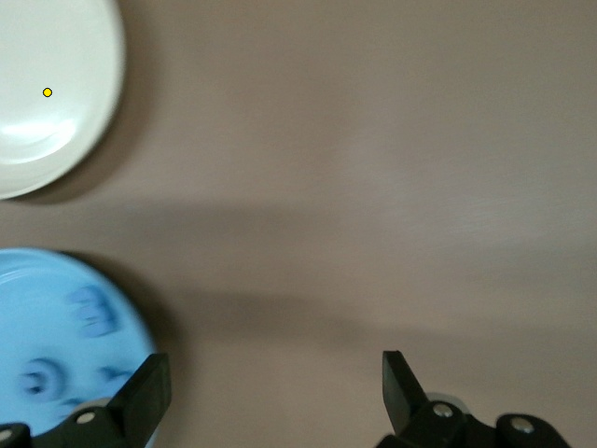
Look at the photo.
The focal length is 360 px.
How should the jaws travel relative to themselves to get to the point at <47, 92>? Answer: Left 17.9 cm, up 14.7 cm, forward 12.5 cm.
